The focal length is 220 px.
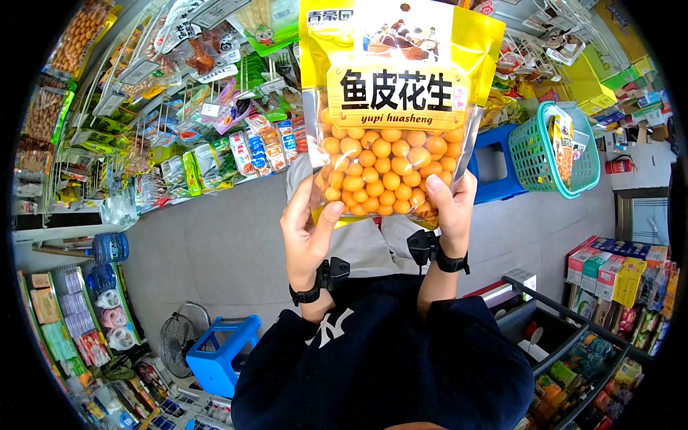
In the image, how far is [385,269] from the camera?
487 mm

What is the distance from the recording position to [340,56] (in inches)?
5.26

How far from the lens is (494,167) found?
1.09 m

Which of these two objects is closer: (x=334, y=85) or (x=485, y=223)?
(x=334, y=85)

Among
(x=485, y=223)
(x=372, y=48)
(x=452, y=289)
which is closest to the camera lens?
(x=372, y=48)

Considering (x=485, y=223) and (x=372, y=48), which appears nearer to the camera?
(x=372, y=48)

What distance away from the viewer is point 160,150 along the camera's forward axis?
2.900ft

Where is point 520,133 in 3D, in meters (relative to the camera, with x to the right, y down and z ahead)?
(0.590, -0.269, 0.554)

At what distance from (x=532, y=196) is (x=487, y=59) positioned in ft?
4.81

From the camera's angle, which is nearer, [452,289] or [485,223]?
[452,289]

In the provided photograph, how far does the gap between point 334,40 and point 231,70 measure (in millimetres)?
357

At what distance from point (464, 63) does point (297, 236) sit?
0.22 m

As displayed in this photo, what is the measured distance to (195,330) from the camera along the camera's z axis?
3.632 ft

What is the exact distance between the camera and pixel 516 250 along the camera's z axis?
111.7 centimetres

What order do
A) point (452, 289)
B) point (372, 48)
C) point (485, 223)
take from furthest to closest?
point (485, 223), point (452, 289), point (372, 48)

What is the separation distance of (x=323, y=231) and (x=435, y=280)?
229mm

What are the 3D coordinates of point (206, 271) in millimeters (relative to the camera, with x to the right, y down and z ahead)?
(-930, 386, 1185)

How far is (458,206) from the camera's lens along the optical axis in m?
0.21

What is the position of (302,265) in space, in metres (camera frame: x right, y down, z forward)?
(-0.055, 0.063, 0.249)

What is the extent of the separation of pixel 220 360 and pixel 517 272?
1758 millimetres

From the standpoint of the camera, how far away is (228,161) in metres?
0.86

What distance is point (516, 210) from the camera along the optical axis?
42.72 inches

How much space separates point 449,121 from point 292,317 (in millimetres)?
406
